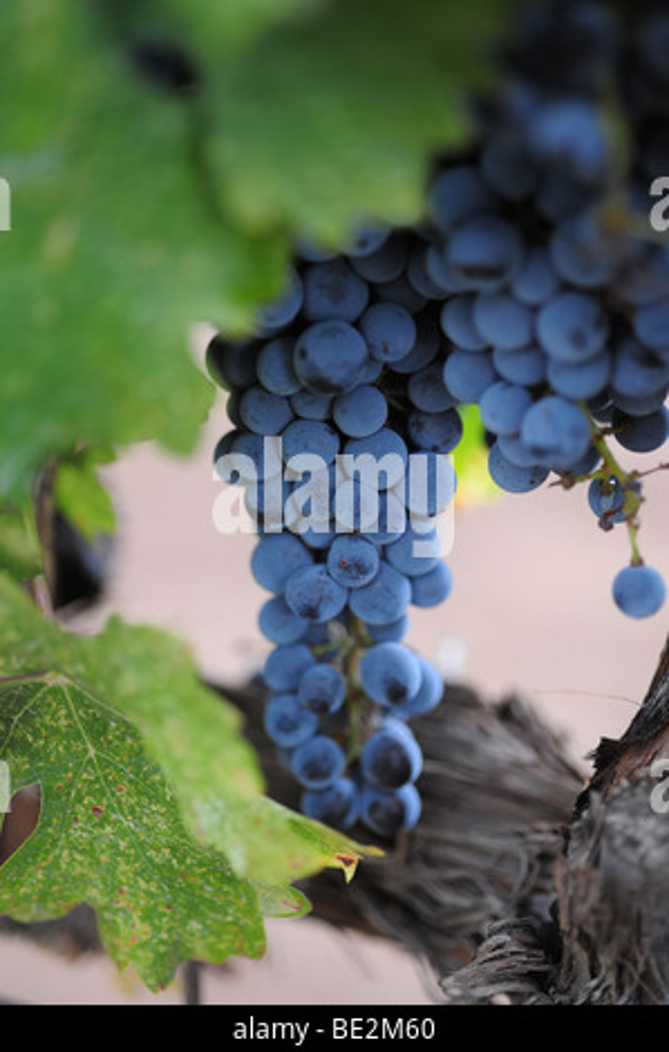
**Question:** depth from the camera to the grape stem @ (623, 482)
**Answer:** I'd estimate 34.0 cm.

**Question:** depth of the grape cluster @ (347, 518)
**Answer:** I'd estimate 37.7 cm.

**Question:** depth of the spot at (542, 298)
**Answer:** I'd estimate 30.0 cm.

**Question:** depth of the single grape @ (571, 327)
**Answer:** I'd estimate 30.0 cm.

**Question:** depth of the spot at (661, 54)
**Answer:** I'd estimate 26.9 cm.

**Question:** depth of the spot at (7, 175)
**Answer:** I'd estimate 28.8 cm.

